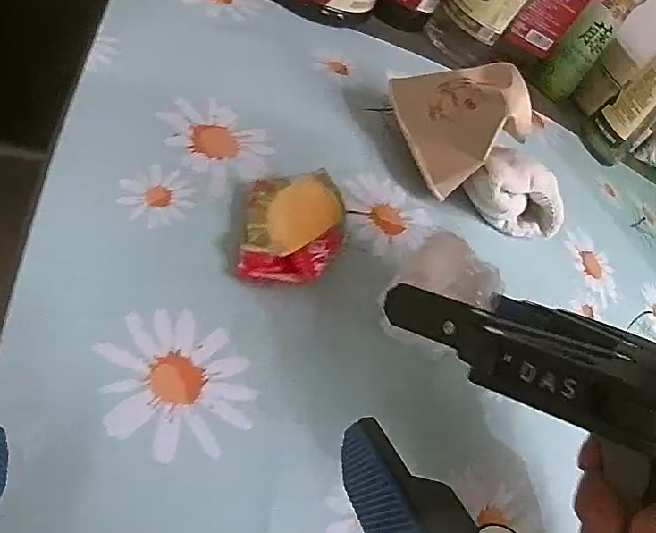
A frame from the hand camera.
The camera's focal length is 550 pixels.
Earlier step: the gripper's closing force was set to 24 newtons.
Q: Which is farther from the spot the photo was taken from, pixel x=632, y=184 or the flattened tan paper cup @ x=454, y=117?
A: Pixel x=632, y=184
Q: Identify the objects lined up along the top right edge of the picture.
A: They are bottles with assorted labels.
Q: What is the distance between the camera and the whitish rolled cloth @ x=517, y=192?
A: About 33 cm
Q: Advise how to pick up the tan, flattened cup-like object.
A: Pinch an edge gently to avoid crushing it.
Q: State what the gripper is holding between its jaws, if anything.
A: The gripper doesn't appear to be holding anything between its jaws.
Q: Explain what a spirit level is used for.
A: A spirit level is used to check whether a surface is perfectly horizontal or vertical.
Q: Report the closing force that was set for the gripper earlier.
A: The closing force was set to 24 newtons.
